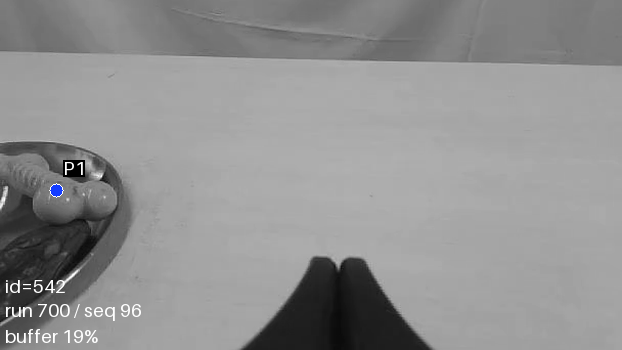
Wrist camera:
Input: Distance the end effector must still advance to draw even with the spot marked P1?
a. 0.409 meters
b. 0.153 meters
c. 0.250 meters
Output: c
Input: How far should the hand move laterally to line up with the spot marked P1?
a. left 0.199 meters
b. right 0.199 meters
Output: a
